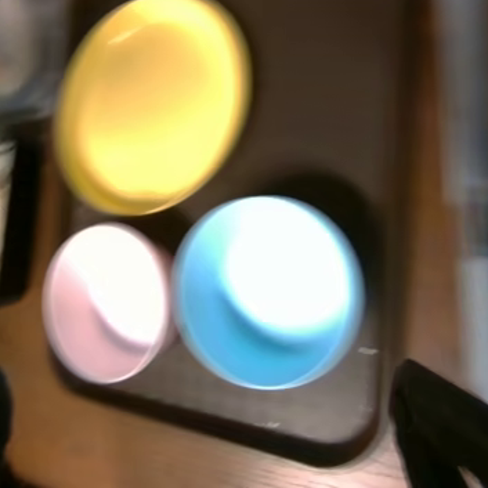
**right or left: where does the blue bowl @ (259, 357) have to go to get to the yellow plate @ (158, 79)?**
left

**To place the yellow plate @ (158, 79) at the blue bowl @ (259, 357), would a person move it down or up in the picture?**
down

